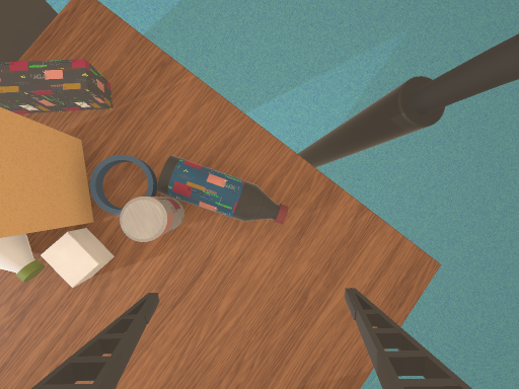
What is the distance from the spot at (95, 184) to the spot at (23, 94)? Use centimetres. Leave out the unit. 14
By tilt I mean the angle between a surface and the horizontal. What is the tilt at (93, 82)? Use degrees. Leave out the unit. 90
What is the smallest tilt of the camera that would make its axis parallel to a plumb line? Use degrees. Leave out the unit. 6
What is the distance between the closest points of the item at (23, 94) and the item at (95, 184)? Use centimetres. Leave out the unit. 8
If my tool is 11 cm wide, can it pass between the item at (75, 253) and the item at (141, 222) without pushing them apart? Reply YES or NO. NO
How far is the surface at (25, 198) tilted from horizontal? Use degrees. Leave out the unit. 90
